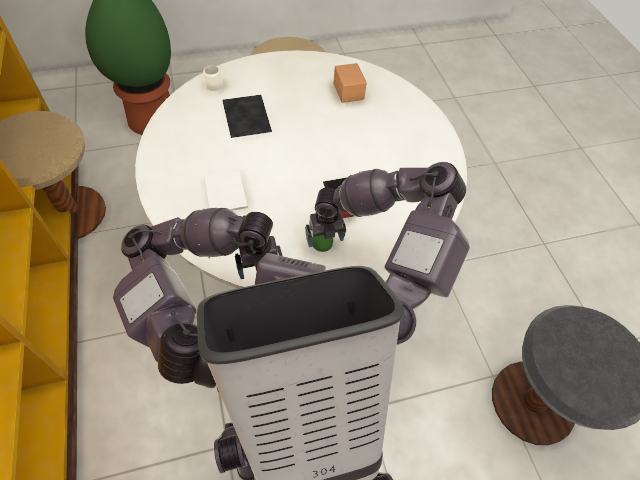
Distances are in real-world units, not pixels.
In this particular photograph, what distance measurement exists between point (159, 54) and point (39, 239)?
3.579 ft

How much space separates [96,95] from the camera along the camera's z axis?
10.297ft

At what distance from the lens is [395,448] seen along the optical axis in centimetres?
203.7

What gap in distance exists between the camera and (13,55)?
219.7 cm

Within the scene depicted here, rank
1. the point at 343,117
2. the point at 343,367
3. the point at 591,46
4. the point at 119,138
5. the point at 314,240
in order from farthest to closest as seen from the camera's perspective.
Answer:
the point at 591,46, the point at 119,138, the point at 343,117, the point at 314,240, the point at 343,367

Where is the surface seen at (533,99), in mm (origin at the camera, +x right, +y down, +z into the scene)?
(1439, -947, 3328)

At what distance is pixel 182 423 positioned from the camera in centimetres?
205.0

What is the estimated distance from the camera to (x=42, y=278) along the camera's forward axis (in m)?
2.305

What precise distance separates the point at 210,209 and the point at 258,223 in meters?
0.146

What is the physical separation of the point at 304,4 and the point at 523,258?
218.9cm

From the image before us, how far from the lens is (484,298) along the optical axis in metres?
2.452

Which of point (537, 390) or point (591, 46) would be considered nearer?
point (537, 390)

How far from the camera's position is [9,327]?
1645mm

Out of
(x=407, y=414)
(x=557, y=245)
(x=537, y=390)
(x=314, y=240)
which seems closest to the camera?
(x=314, y=240)

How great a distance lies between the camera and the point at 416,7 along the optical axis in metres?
3.584

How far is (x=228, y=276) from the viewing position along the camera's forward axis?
154.9 cm

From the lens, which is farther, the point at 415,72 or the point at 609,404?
the point at 415,72

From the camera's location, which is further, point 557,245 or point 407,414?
point 557,245

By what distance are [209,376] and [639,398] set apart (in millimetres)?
1477

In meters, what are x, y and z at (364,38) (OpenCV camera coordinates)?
(0.326, -1.478, 3.622)

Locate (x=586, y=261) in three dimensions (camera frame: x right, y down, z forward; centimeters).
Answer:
(140.7, 11.4, 260.8)

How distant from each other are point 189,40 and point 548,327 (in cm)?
284.3

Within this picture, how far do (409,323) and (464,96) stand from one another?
8.514 ft
